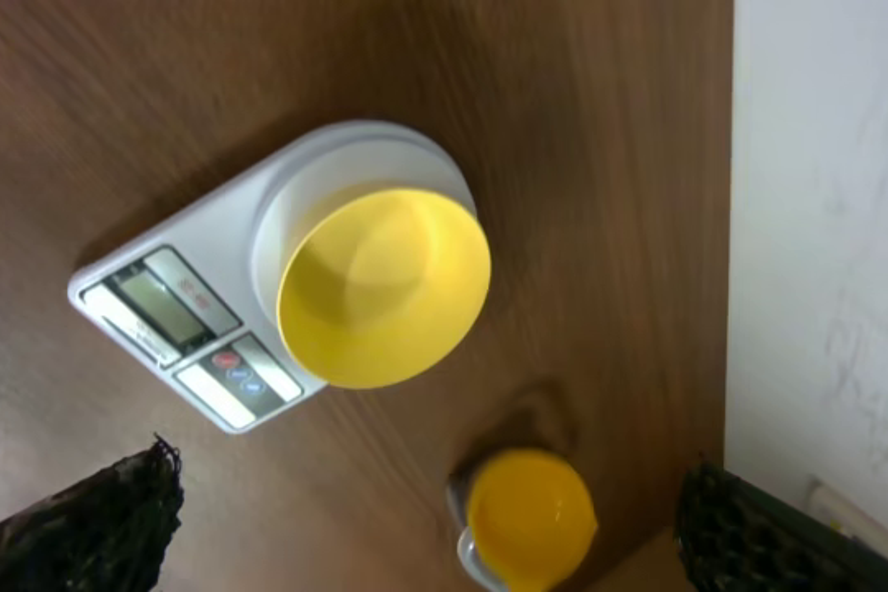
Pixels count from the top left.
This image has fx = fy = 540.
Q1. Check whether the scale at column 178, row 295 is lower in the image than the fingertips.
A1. no

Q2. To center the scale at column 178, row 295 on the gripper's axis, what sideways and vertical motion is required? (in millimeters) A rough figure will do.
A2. left by 144 mm, down by 57 mm

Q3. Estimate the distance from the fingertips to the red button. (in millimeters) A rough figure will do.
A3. 270 mm

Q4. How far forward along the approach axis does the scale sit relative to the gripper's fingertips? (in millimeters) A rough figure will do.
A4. 196 mm

